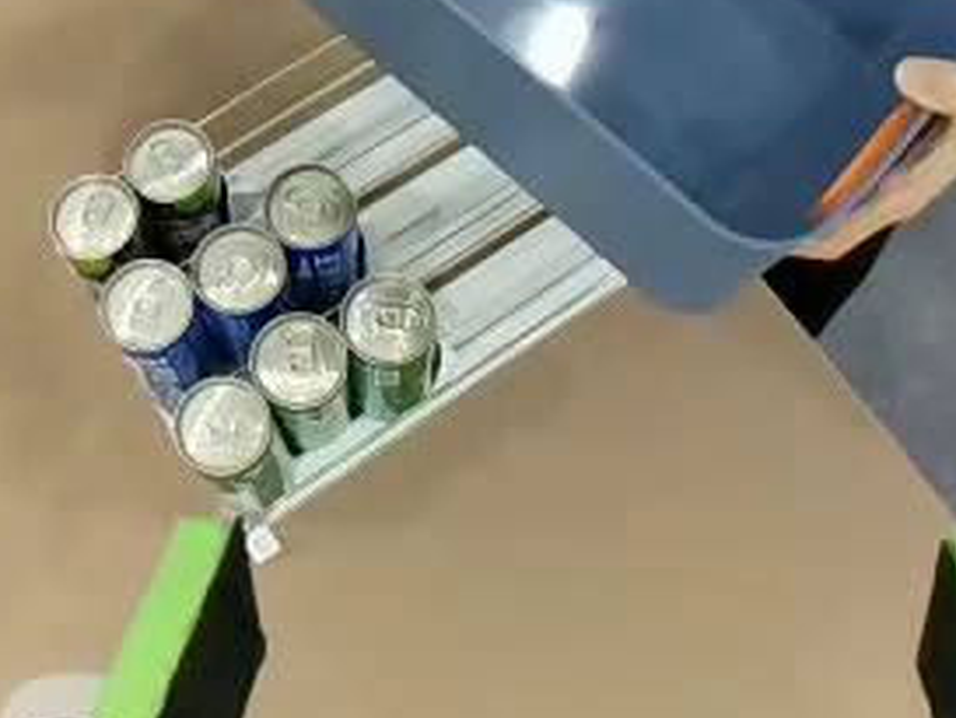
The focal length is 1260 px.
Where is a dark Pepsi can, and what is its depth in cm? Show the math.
Location: (239, 260)
Edges: (224, 227), (258, 330)
Size in the image = √((258 - 224)² + (330 - 227)²) = 108 px
Actual size ≈ 5.9 cm
Distance from the camera = focal length × actual size / size in the image = 1260 × 5.9 / 108 = 68.8 cm
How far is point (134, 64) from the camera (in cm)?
85.7
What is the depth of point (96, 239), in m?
0.674
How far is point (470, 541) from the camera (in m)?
0.757
